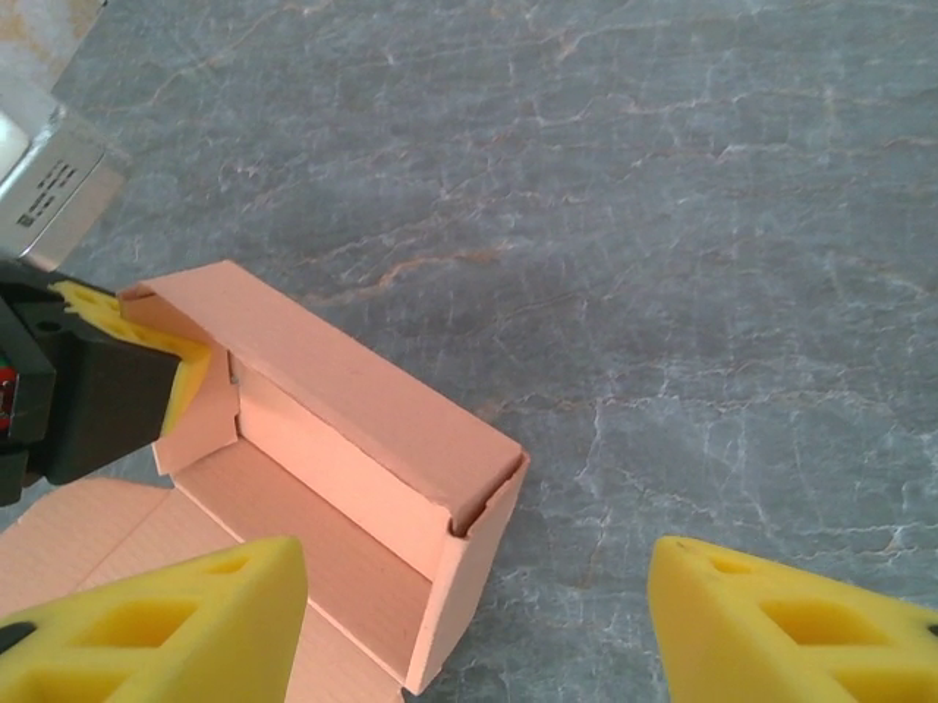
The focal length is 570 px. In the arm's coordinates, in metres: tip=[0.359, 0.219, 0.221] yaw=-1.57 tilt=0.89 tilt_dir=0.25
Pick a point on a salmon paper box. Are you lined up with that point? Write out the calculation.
Salmon paper box: at (304, 438)
Where the gripper would land if it went straight down: (602, 577)
Error right in the picture ≈ -0.119 m
Error up in the picture ≈ 0.058 m
Picture right, in the arm's axes = (cos(yaw), sin(yaw)) = (cos(-1.57), sin(-1.57)) = (0.001, -1.000)
Picture up, in the arm's axes = (-sin(yaw), cos(yaw)) = (1.000, 0.001)
Move = error right × picture right + error up × picture up = -0.119 × (0.001, -1.000) + 0.058 × (1.000, 0.001) = (0.058, 0.119) m
New position = tip + move = (0.359, 0.219) + (0.058, 0.119) = (0.417, 0.338) m
Length of the move = √(0.058² + 0.119²) = 0.132 m
Lined up (within 0.02 m)? 0.132 ≥ 0.02, so no
